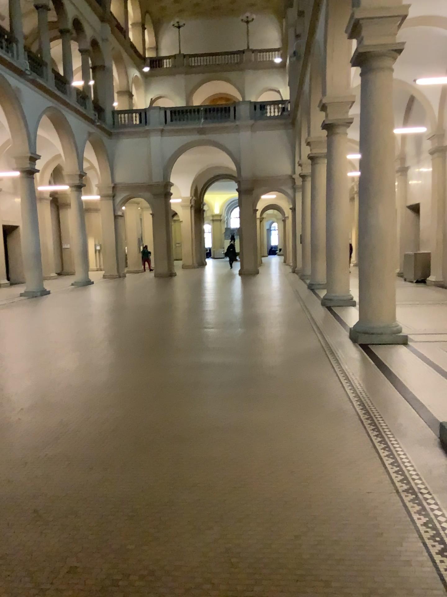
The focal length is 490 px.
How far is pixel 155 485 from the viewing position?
3.19m

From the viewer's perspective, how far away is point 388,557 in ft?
7.89

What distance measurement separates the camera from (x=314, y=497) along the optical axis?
9.78ft

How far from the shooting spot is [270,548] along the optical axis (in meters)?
2.50

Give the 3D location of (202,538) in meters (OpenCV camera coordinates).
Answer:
(-0.11, 1.30, 2.60)

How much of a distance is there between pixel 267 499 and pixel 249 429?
3.63 feet

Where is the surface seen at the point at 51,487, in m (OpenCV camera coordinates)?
(-1.11, 1.26, 3.20)

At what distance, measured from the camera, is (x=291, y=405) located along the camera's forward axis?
456cm

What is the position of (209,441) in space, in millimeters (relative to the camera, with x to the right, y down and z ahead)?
(-102, 1162, 3859)

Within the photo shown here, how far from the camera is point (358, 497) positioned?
9.71ft

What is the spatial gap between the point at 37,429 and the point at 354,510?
2.67 metres

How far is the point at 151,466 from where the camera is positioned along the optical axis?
11.3ft

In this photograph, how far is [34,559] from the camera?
245 cm

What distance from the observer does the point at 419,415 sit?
4152mm
